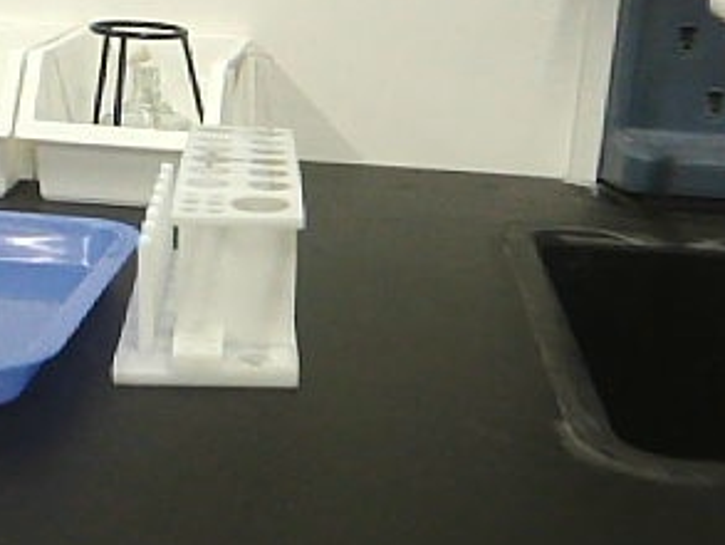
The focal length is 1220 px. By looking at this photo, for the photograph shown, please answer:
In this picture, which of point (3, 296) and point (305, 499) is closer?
point (305, 499)

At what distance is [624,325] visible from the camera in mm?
1019

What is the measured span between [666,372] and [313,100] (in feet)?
1.411

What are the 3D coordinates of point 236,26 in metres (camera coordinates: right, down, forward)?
(-0.119, -0.233, 1.175)

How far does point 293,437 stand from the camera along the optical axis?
608 millimetres

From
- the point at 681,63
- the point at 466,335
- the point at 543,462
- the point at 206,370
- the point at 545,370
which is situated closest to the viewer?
the point at 543,462

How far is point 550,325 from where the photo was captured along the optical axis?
79.0 centimetres

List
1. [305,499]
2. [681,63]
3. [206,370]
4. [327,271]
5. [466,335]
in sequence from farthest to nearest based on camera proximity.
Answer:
[681,63], [327,271], [466,335], [206,370], [305,499]

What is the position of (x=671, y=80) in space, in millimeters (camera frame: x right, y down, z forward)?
(291, -180, 1155)

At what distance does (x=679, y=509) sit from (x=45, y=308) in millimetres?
411

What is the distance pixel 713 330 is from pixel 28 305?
564mm

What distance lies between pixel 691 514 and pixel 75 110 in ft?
2.357

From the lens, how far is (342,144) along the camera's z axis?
1.207 m

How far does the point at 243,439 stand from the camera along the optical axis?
1.975ft

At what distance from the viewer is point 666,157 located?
3.591 ft

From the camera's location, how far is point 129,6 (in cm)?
117.1

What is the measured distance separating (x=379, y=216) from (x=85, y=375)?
41.1 cm

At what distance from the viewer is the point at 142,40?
1.022 m

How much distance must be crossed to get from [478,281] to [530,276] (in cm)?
4.1

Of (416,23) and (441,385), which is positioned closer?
(441,385)

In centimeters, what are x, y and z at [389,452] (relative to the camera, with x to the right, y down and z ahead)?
(1.4, 8.9, 59.7)

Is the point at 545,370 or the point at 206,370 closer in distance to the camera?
the point at 206,370

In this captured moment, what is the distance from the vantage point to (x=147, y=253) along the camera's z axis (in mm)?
684
